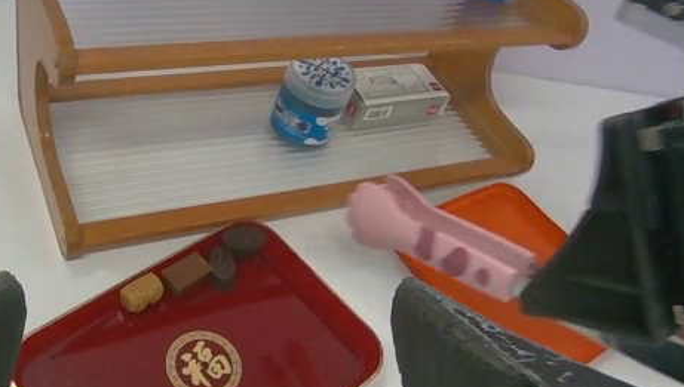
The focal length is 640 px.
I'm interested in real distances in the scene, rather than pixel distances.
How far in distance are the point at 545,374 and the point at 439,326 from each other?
0.096 ft

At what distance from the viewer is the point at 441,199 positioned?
669 mm

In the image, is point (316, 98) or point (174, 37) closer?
point (174, 37)

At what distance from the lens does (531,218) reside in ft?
2.271

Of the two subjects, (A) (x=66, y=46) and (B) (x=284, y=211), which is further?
(B) (x=284, y=211)

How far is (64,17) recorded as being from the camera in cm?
39.4

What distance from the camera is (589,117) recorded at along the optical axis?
0.875 meters

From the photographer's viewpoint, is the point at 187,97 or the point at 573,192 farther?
the point at 573,192

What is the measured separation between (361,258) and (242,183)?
127 millimetres

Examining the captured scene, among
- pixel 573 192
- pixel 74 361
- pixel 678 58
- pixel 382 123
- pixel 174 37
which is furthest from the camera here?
pixel 678 58

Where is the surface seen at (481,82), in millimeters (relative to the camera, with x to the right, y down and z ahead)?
(150, -123, 750)

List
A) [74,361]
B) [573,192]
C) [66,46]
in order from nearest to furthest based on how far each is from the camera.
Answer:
[66,46] < [74,361] < [573,192]

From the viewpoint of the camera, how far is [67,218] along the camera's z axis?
45.4 cm

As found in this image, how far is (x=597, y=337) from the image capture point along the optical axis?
329 millimetres

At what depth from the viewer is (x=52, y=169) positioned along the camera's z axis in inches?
18.68

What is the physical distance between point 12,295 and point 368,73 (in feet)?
1.903

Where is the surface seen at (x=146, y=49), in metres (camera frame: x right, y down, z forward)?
(-0.135, -0.099, 0.427)

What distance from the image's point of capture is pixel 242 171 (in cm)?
59.6

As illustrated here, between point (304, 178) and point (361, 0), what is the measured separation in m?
0.168

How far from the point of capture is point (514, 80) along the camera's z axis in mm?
876

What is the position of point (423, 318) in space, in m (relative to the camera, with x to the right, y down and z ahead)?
(0.015, 0.024, 0.129)

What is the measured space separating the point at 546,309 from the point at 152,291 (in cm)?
26.8

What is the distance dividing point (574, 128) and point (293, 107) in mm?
409
